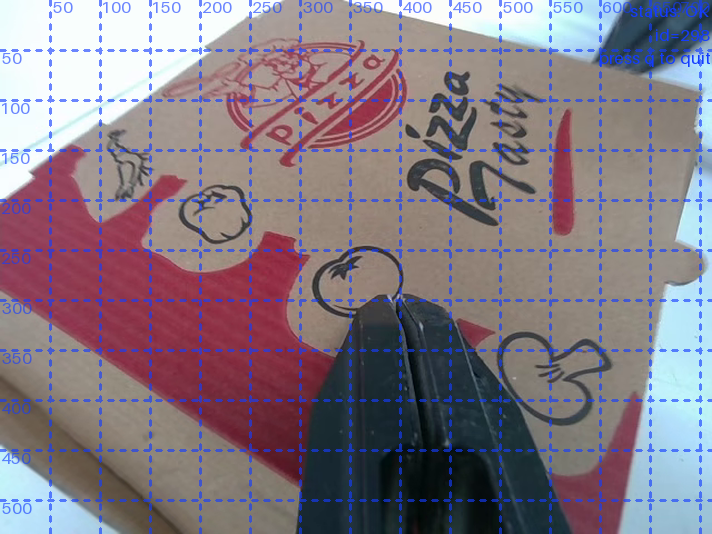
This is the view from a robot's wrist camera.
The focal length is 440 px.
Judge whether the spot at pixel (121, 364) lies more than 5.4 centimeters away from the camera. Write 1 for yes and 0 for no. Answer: 1
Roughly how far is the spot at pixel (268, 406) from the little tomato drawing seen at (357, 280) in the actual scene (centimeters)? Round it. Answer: 4
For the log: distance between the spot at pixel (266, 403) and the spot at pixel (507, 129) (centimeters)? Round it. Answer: 11
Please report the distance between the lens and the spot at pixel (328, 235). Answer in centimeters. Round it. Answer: 12
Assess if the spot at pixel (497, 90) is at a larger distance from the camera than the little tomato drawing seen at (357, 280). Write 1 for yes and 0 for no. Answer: 1
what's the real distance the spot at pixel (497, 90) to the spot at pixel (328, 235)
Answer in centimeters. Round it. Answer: 9
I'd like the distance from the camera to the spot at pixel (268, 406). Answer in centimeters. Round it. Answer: 9
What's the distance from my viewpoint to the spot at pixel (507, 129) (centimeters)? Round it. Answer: 15
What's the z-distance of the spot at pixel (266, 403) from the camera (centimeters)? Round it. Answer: 9
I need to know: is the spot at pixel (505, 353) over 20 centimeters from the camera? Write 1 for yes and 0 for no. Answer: 0
